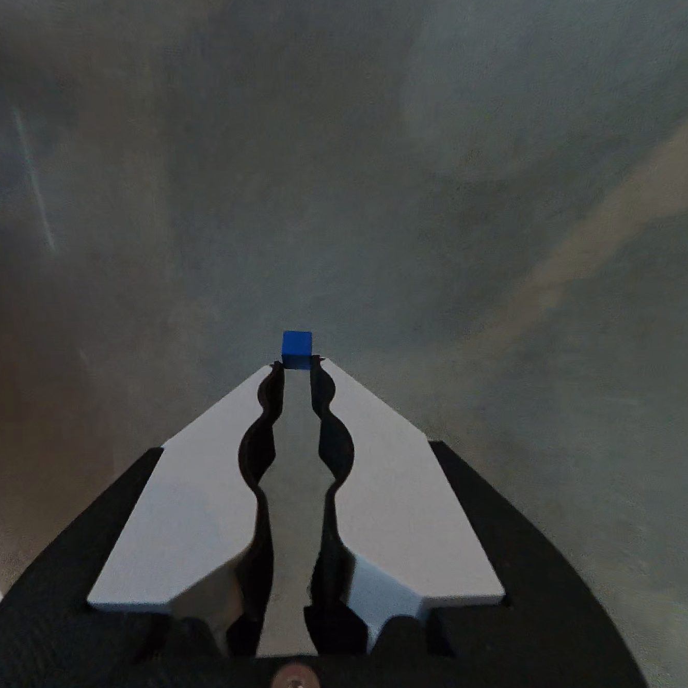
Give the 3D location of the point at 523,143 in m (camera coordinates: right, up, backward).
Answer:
(0.077, 0.085, -0.208)

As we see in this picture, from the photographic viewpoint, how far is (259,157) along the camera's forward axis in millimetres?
203

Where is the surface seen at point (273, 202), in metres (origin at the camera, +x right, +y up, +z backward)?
(-0.035, 0.064, -0.204)

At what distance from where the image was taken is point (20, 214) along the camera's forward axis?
199mm

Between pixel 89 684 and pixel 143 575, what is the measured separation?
16 millimetres

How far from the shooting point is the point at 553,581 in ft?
0.215

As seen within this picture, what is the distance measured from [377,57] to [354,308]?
10.8 centimetres

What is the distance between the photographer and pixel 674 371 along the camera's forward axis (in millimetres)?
215

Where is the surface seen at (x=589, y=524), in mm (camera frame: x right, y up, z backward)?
(124, -95, -217)

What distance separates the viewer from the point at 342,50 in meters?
0.203

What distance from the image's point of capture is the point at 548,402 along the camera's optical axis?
0.700ft

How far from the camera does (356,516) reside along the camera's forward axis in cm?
7.4

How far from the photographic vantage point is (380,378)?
8.27 inches

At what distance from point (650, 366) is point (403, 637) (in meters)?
0.212

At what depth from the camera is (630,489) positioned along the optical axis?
21.7 centimetres
